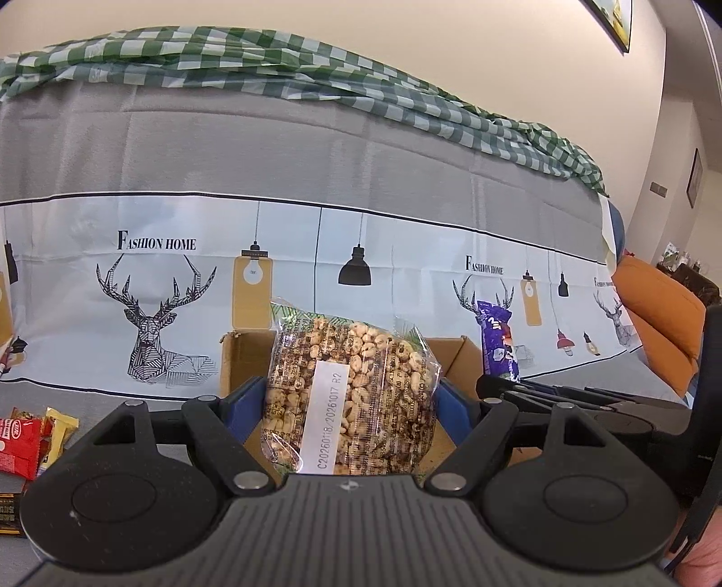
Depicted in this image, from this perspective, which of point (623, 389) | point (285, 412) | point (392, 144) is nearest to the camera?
point (285, 412)

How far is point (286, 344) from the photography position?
0.474ft

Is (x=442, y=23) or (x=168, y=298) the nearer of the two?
(x=168, y=298)

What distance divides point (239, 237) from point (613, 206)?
4.638 ft

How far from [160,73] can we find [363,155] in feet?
1.17

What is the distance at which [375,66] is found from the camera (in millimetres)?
590

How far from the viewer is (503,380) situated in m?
0.21

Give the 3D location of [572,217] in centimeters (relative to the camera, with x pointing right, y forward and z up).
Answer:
(66.6, 83.6, 25.9)

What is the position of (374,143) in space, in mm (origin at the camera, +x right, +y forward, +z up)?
(37, 529, 273)

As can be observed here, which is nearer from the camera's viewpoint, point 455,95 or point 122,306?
point 122,306

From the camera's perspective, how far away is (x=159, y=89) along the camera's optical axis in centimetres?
35.4

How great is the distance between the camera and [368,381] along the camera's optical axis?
0.14 m

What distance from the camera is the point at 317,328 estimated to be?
5.78 inches

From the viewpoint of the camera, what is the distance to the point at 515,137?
0.68 metres

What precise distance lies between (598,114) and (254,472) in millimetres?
1543

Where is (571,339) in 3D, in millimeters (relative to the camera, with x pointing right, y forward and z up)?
(571, 738, -96)

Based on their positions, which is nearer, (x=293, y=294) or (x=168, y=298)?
(x=168, y=298)

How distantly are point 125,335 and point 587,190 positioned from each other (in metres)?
1.28

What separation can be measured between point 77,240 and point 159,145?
18.6 cm

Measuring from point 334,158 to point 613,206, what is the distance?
125.2 cm

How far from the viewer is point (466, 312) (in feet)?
2.08

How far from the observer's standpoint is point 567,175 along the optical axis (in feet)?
2.60

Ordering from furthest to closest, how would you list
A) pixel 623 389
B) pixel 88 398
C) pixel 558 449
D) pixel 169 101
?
pixel 623 389
pixel 169 101
pixel 88 398
pixel 558 449
